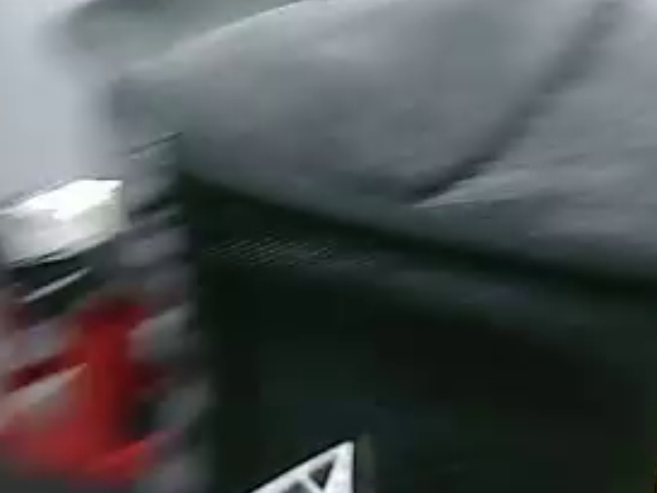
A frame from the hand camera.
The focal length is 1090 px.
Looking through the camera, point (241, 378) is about 0.66 meters away.
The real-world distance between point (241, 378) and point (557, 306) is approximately 0.19 meters.
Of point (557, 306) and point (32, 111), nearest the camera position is point (557, 306).
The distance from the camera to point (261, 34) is 0.60 meters.
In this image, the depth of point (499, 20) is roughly 0.61 meters.
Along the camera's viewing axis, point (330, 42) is 0.59 meters out.
